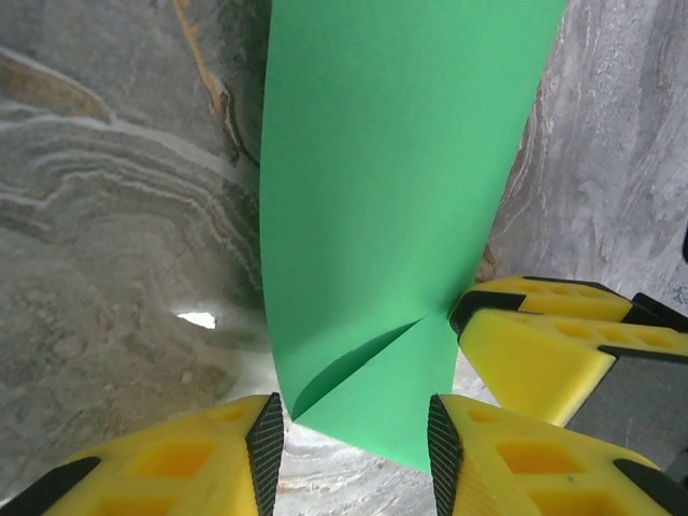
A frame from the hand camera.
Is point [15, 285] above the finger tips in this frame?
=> Yes.
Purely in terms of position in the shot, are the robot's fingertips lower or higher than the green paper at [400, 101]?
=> Lower.
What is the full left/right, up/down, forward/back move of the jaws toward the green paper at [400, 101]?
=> 0.9 cm right, then 6.3 cm up, then 2.9 cm forward.
